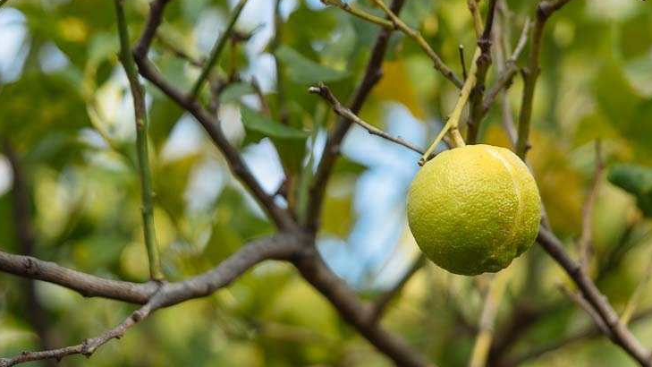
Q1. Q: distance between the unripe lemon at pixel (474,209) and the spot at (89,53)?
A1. Roughly 343 millimetres.

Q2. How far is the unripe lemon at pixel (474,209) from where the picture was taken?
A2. 554 millimetres.

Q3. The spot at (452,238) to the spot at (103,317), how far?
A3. It comes to 582 millimetres.

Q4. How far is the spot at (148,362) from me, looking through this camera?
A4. Its depth is about 1043 millimetres.

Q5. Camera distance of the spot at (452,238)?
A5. Maybe 558 millimetres.

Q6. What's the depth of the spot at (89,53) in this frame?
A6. I'd estimate 787 millimetres.

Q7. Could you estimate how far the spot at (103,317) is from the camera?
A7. 1055 millimetres.

